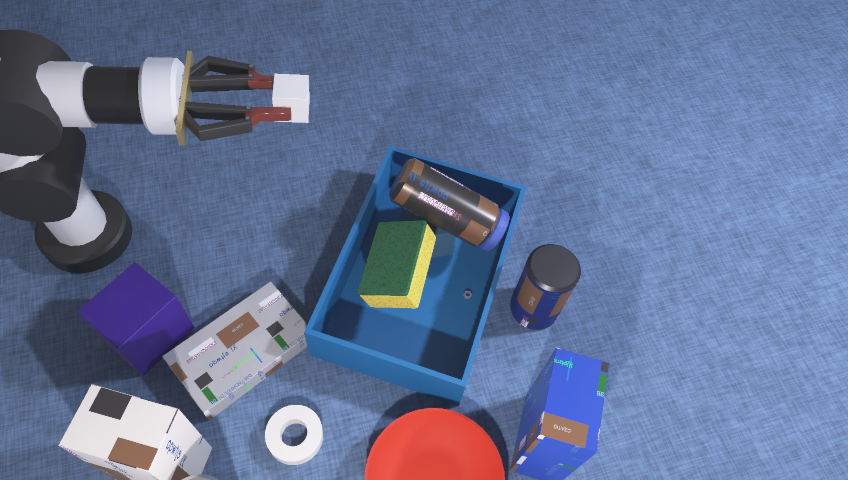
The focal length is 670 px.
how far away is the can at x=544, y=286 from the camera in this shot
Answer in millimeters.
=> 789 mm
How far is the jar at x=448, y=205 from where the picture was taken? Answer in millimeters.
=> 826 mm
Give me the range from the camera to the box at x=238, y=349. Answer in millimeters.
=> 818 mm
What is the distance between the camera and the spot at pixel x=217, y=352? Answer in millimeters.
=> 815 mm
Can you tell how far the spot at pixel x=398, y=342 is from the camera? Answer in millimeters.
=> 866 mm
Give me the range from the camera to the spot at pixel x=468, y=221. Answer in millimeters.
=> 833 mm
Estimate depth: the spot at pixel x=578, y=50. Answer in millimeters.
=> 1167 mm
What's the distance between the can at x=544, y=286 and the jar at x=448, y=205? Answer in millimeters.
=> 153 mm
